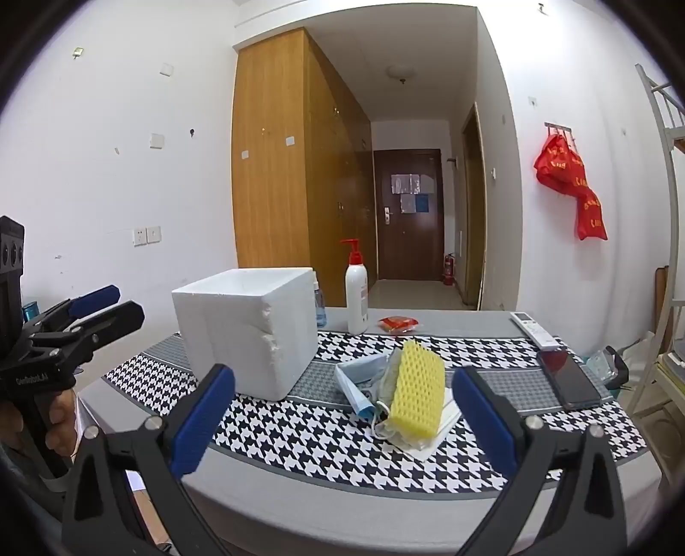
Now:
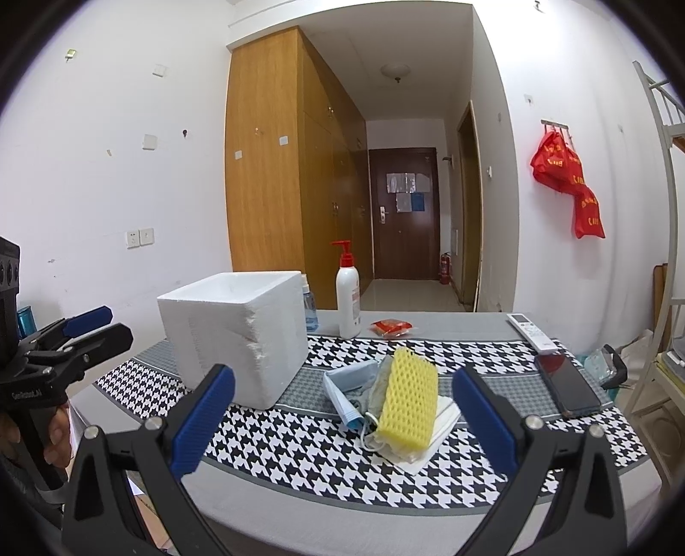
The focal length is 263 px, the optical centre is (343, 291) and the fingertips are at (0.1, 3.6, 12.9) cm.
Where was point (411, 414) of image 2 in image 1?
[420, 403]
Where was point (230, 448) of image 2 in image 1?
[244, 438]
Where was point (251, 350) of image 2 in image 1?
[267, 342]
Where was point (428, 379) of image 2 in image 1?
[436, 370]
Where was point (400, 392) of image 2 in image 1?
[410, 382]
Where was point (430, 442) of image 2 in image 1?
[438, 431]
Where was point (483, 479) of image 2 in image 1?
[489, 466]
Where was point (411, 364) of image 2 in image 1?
[419, 355]
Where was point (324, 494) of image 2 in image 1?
[337, 480]
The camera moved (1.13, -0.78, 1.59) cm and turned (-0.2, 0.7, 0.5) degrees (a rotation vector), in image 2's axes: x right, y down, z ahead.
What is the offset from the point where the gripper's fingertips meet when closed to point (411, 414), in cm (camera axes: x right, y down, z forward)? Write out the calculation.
Same point in image 1: (420, 403)
Lens distortion: too large to triangulate
Depth ≈ 24.3 cm
Right of the camera ≈ 7.0 cm
Down from the camera ≈ 12.7 cm
From the fingertips = (right, down, depth) - fingertips = (7.0, 12.7, 24.3) - (0.1, 3.6, 12.9) = (6.9, 9.1, 11.4) cm
Between the fingers? no
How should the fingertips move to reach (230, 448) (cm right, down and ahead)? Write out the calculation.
Same point in image 1: (244, 438)
Lens distortion: too large to triangulate
Depth ≈ 25.4 cm
Right of the camera ≈ -13.5 cm
Down from the camera ≈ 19.0 cm
From the fingertips = (right, down, depth) - fingertips = (-13.5, 19.0, 25.4) - (0.1, 3.6, 12.9) = (-13.6, 15.4, 12.5) cm
Between the fingers? no
